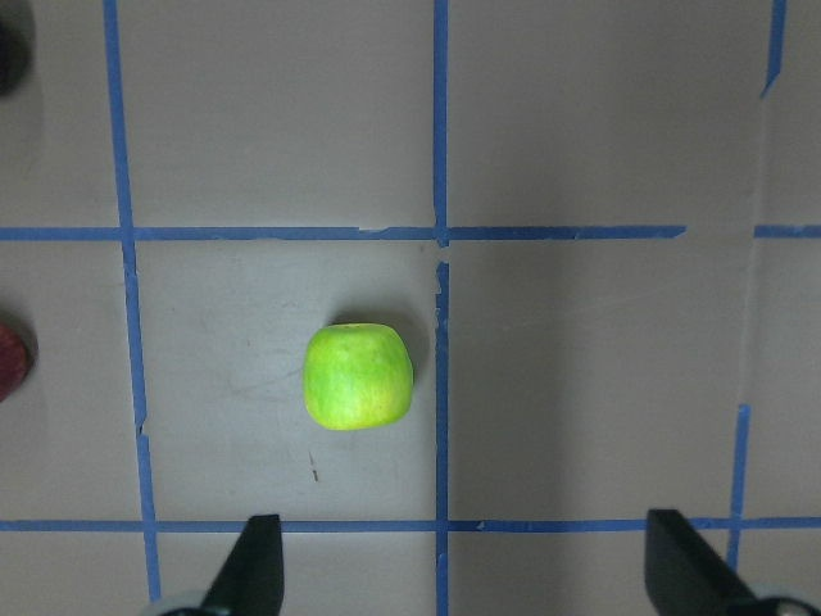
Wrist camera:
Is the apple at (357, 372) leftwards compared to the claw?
Yes
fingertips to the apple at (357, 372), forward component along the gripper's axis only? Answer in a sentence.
In the pointing direction, the distance still to close between the jaws and the apple at (357, 372) is 0.242 m.
